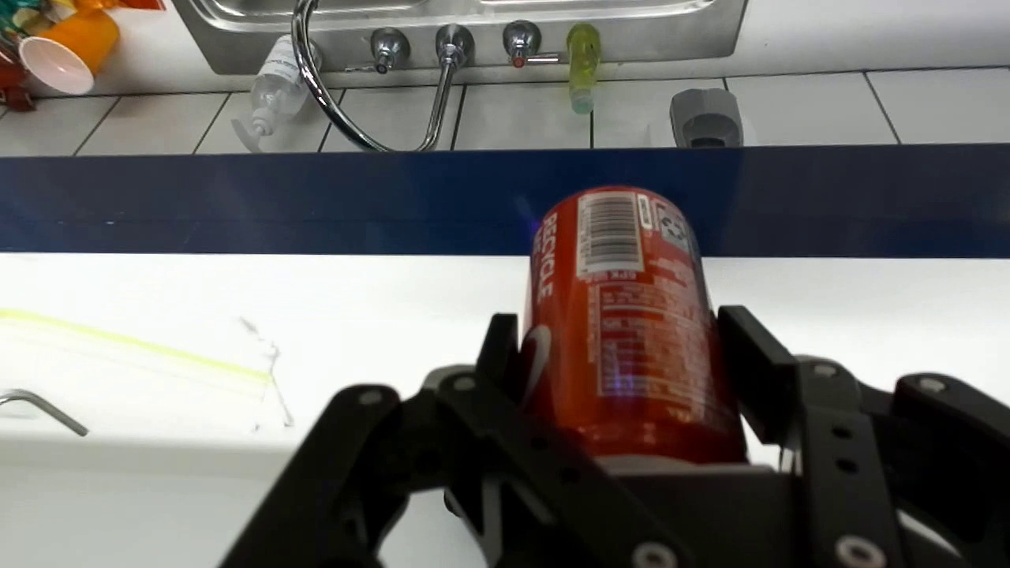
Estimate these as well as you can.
Suppose the photo fades out column by column, beginning on the right. Is the metal hook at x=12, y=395 gone before the middle of the picture?
=> no
Starting from the middle of the photo, should the arm slide left or right to avoid the metal hook?
=> right
